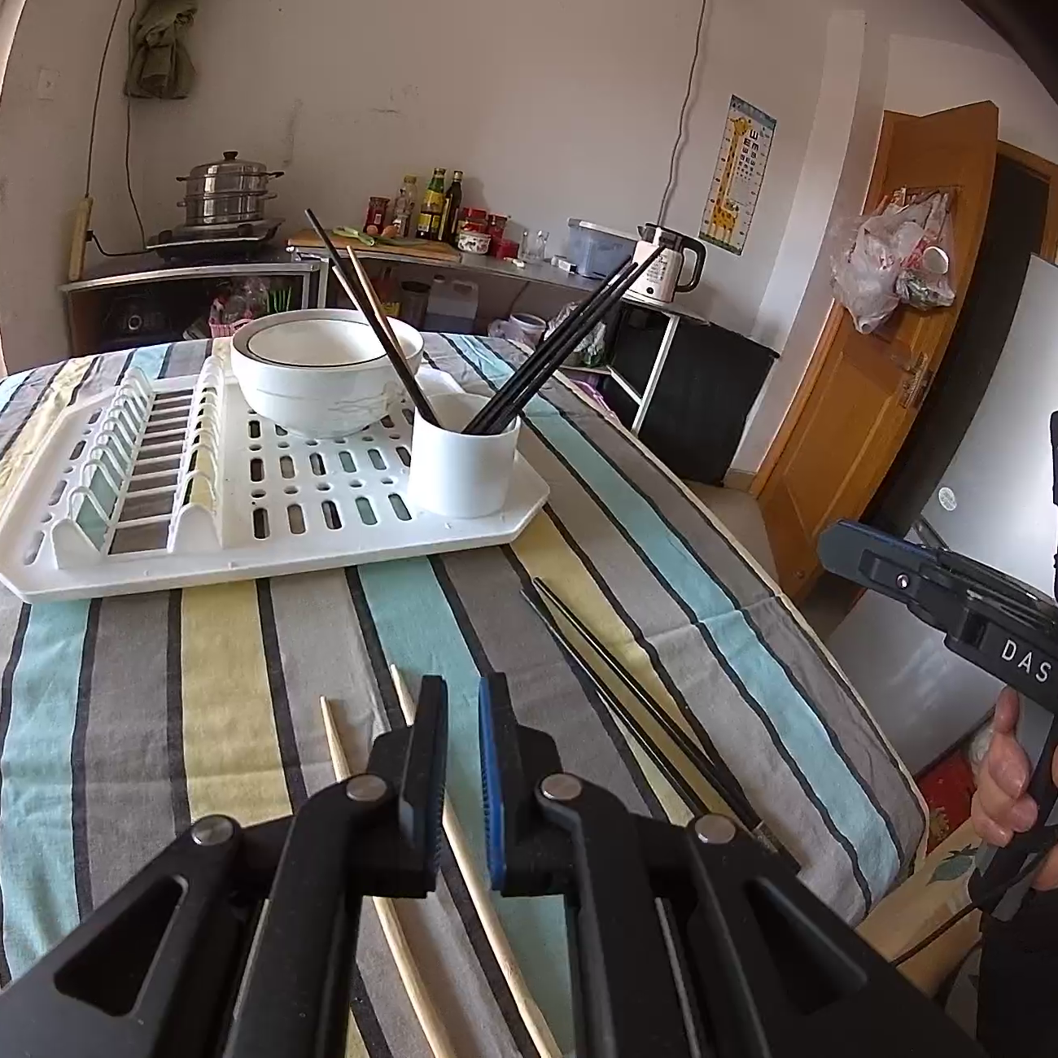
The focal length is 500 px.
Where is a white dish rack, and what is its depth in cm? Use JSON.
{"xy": [152, 487], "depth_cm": 30.0}
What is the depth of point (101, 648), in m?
0.209
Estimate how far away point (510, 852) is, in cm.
6.6
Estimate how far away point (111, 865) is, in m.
0.135
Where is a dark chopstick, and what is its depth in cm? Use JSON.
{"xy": [392, 351], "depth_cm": 28.5}
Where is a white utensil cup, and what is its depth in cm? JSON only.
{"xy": [460, 475], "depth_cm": 30.1}
